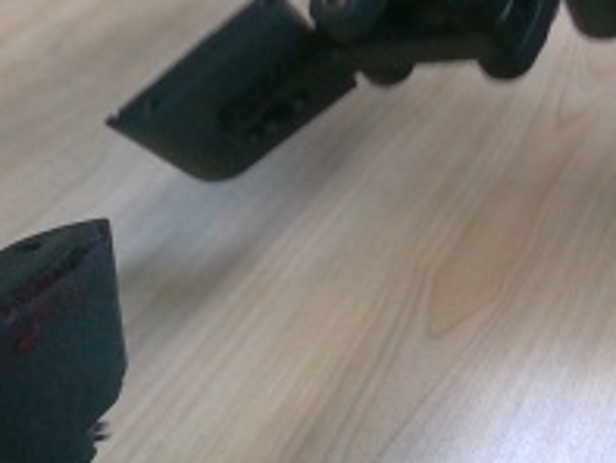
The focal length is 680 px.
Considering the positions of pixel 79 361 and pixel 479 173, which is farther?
pixel 479 173

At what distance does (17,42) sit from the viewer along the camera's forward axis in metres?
0.27

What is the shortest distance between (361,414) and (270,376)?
3.0cm

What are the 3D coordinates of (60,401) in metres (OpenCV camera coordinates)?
(-0.026, 0.018, 0.074)

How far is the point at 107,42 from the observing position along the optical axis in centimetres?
27.8

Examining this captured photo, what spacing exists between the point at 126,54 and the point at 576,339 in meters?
0.20

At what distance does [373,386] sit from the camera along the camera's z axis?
0.21 metres

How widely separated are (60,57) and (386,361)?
16.9cm

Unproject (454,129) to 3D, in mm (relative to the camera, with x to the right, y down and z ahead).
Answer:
(63, -43, 283)

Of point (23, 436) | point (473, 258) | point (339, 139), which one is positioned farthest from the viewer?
point (339, 139)

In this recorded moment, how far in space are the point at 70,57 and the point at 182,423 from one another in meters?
0.15

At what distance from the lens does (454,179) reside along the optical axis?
10.53 inches

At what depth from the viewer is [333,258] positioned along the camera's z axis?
0.24 metres

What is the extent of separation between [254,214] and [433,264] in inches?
2.61

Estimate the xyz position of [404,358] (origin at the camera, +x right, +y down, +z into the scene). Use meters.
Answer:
(0.032, 0.042, 0.221)

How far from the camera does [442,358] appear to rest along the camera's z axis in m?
0.22

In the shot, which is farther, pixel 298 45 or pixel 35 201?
pixel 35 201

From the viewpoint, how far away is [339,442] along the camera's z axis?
20.3cm

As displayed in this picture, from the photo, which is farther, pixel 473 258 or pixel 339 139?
pixel 339 139

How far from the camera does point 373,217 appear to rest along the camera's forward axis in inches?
9.88

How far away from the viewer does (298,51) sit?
11.8cm

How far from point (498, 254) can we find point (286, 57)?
15.7cm

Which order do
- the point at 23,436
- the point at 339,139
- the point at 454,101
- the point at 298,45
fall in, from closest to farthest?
the point at 23,436 → the point at 298,45 → the point at 339,139 → the point at 454,101
